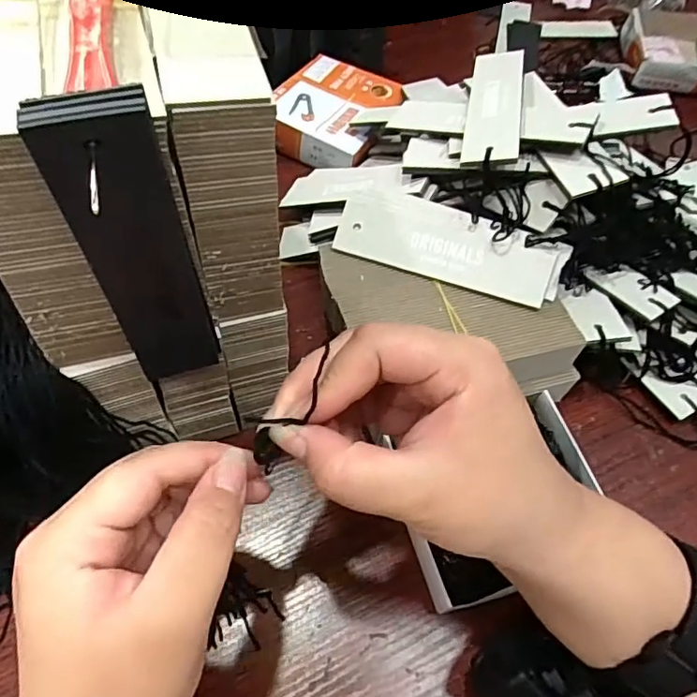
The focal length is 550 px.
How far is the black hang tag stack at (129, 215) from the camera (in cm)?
19.2
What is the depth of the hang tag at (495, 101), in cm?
34.5
